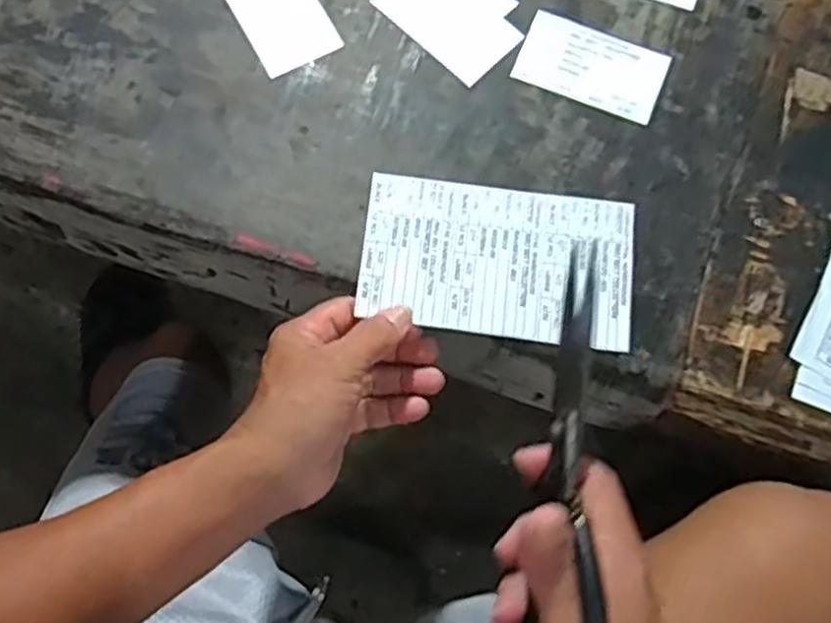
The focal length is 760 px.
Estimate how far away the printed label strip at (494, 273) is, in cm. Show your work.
Edge pixels: (361, 247), (633, 279)
Physical span ≈ 15.9 cm
Span in pixels = √((633 - 361)² + (279 - 247)²) = 274 px
Depth = focal length × physical span / span in pixels = 760 × 15.9 / 274 = 44.1 cm
